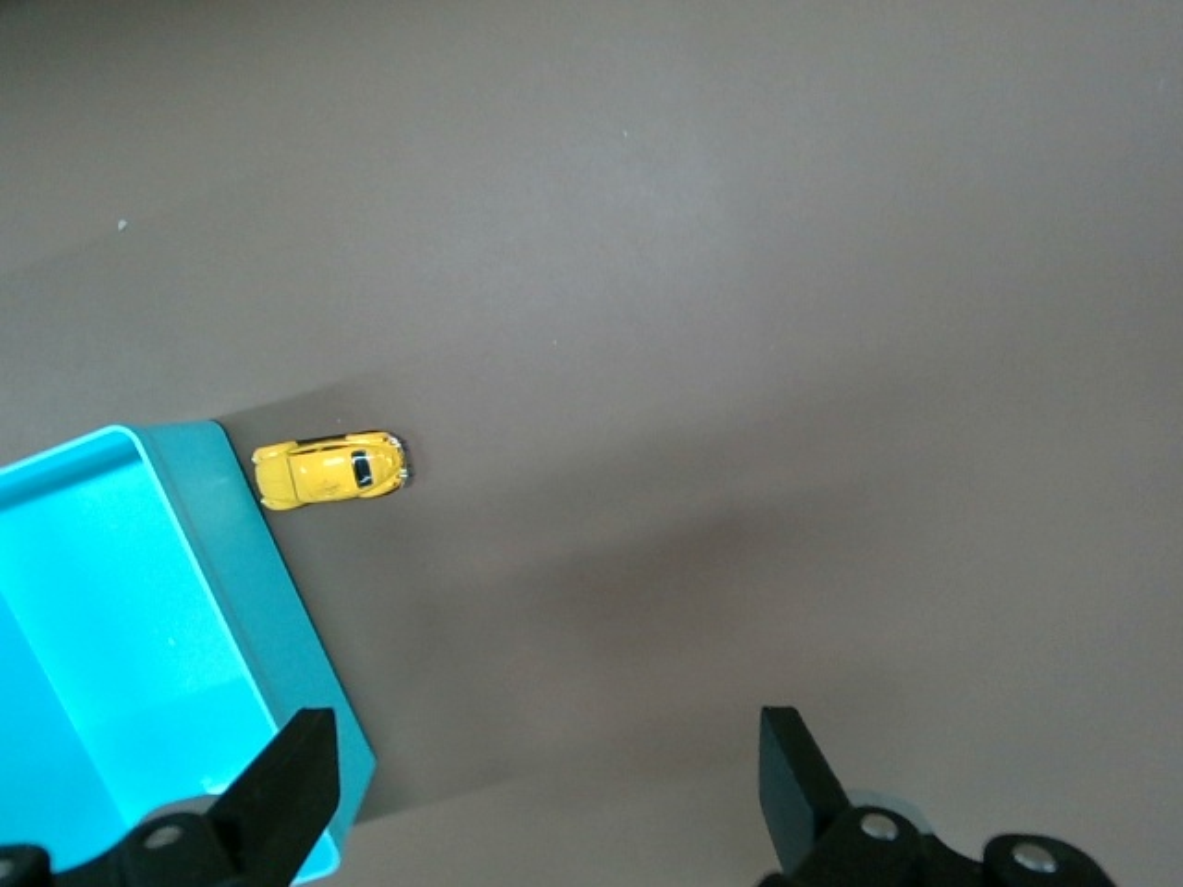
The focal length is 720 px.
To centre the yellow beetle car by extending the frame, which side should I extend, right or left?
left
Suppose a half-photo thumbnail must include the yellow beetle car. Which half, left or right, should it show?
left
